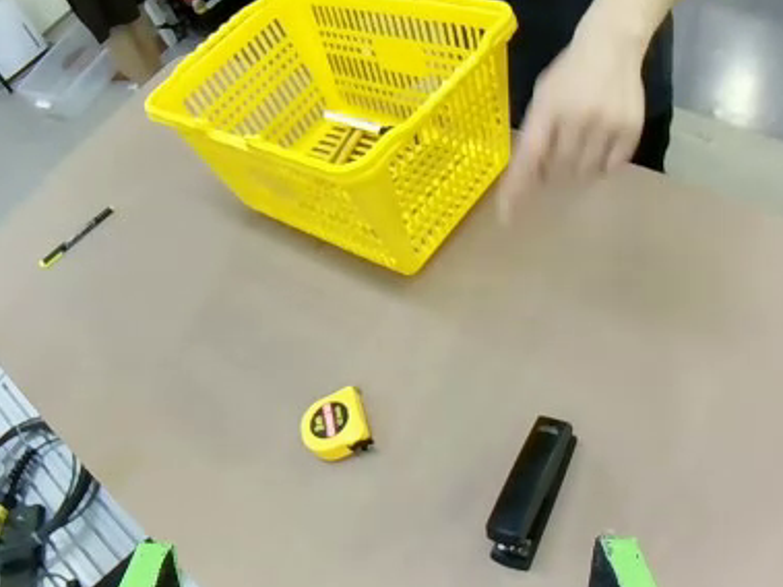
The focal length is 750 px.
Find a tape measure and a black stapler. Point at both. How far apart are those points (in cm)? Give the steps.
Tape measure: pixel (337, 433), depth ≈ 65.6 cm
Black stapler: pixel (521, 515), depth ≈ 53.9 cm
Offset across the image ≈ 14.9 cm
Depth offset = 65.6 - 53.9 = 11.7 cm
Total distance = √(offset across the image² + depth offset²) = √(14.9² + 11.7²) = 18.9 cm
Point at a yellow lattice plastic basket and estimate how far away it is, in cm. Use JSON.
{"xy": [346, 106], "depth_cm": 94.7}
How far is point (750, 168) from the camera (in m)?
1.873
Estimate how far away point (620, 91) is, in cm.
51.7
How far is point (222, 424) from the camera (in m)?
0.733
